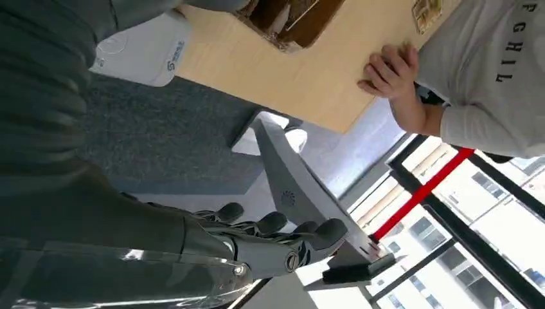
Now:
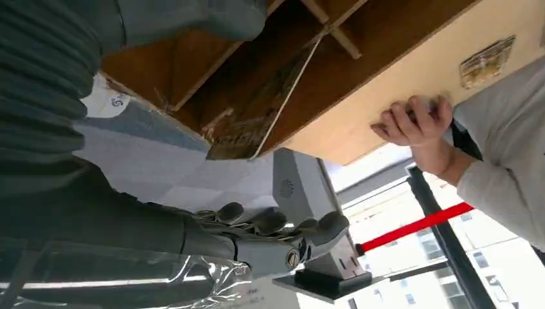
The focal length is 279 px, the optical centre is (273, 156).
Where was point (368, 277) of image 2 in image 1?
[391, 257]
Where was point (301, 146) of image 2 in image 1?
[306, 114]
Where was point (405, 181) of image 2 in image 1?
[389, 175]
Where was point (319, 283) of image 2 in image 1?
[349, 275]
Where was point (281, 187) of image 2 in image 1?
[282, 197]
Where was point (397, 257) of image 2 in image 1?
[407, 250]
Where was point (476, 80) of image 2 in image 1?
[427, 23]
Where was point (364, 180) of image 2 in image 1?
[352, 186]
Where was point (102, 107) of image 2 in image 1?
[158, 71]
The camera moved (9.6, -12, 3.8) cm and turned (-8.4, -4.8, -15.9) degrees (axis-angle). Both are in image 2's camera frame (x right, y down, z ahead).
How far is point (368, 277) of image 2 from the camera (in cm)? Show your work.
Match in image 1: (391, 257)
Lens distortion: small
Without the rotation = (391, 257) rotated by (8.4, 4.8, 15.9) degrees = (386, 247)
Disparity in y = 247 - 277 = -30 px
Pixels from centre = 247 - 156 = 91 px
Depth = (focal length * move down - pixels from centre * move ahead) / disparity = (279 * (-12) - 91 * 3.8) / (-30) = (-3348 - 345.8) / (-30) = -3693.8 / (-30) = 123.1 cm
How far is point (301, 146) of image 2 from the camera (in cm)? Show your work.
Match in image 1: (306, 114)
Lens distortion: small
Without the rotation = (306, 114) rotated by (8.4, 4.8, 15.9) degrees = (348, 85)
Disparity in y = 85 - 146 = -61 px
Pixels from centre = 85 - 156 = -71 px
Depth = (focal length * move down - pixels from centre * move ahead) / disparity = (279 * (-12) - (-71) * 3.8) / (-61) = (-3348 - (-269.8)) / (-61) = -3078.2 / (-61) = 50.5 cm
